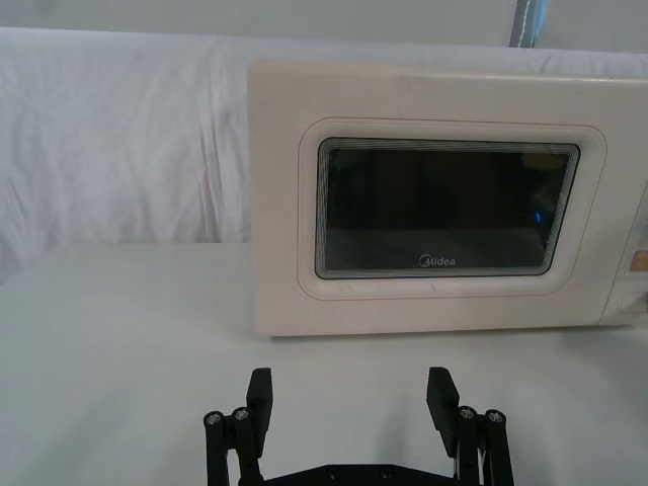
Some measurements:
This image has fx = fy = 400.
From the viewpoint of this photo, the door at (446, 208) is 35 cm away.
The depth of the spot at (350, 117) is 31 cm.
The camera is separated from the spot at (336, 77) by 29 cm.
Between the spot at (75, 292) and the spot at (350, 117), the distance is 40 cm.
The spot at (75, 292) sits 48 cm from the camera.
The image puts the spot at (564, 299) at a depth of 40 cm.
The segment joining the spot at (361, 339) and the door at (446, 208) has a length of 15 cm.
